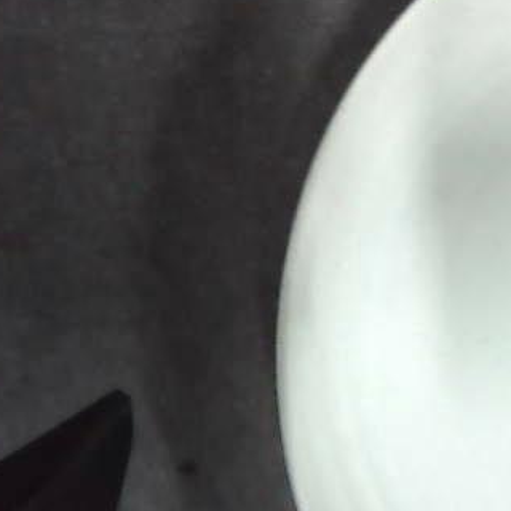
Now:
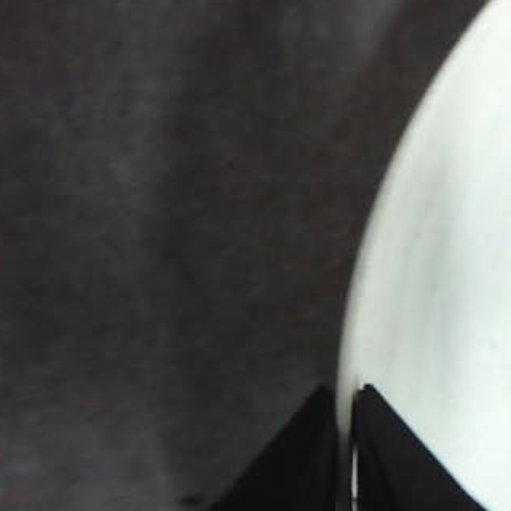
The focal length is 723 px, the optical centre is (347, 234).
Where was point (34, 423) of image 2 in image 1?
[49, 407]
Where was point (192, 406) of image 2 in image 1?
[181, 385]
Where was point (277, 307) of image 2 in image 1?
[247, 298]
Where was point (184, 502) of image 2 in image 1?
[181, 469]
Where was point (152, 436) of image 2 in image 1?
[148, 413]
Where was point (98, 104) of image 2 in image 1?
[88, 140]
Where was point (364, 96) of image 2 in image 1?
[308, 120]
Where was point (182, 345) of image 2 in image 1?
[170, 335]
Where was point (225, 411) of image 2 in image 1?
[209, 388]
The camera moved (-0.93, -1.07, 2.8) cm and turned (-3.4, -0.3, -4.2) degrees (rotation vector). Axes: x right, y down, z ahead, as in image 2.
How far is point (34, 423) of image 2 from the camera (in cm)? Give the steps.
In image 1: (49, 407)
Lens distortion: small
Corrected for the turn = (49, 407) rotated by (3.4, 0.3, 4.2) degrees = (47, 340)
Disparity in y = 340 - 423 = -83 px
Pixels from centre = 340 - 234 = 106 px
Depth = (focal length * move down - pixels from centre * move ahead) / disparity = (723 * (-1.07) - 106 * 2.8) / (-83) = (-773.61 - 296.8) / (-83) = -1070.41 / (-83) = 12.9 cm
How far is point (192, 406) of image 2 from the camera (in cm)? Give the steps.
In image 1: (181, 385)
Lens distortion: small
Corrected for the turn = (181, 385) rotated by (3.4, 0.3, 4.2) degrees = (178, 328)
Disparity in y = 328 - 406 = -78 px
Pixels from centre = 328 - 234 = 94 px
Depth = (focal length * move down - pixels from centre * move ahead) / disparity = (723 * (-1.07) - 94 * 2.8) / (-78) = (-773.61 - 263.2) / (-78) = -1036.81 / (-78) = 13.3 cm
